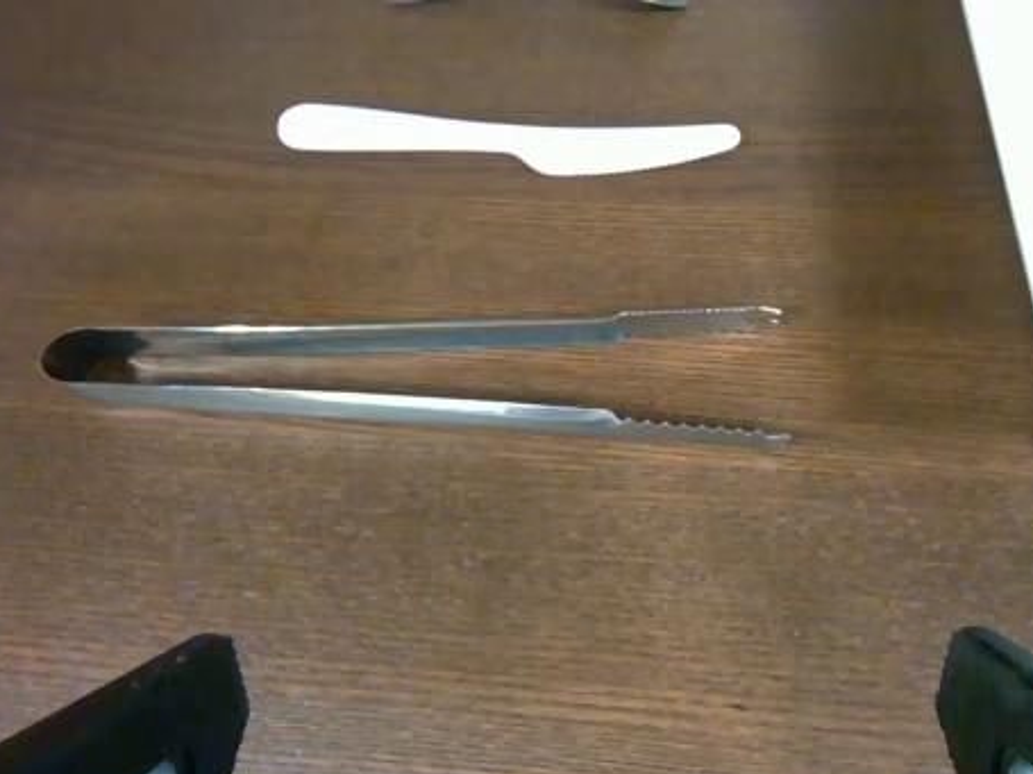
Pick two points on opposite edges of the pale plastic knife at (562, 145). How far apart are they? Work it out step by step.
Actual size ~ 17.2 cm
Edge pixels: (277, 131), (719, 153)
Apparent size = sqrt((719 - 277)**2 + (153 - 131)**2) = 443 px
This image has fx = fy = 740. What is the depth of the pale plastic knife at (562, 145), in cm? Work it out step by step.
Distance from the camera = focal length * actual size / apparent size = 740 * 17.2 / 443 = 28.7 cm
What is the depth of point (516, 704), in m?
0.184
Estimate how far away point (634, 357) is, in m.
0.226
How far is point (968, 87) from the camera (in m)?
0.261
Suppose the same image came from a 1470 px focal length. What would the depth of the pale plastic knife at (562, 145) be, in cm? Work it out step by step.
Distance from the camera = focal length * actual size / apparent size = 1470 * 17.2 / 443 = 57.1 cm
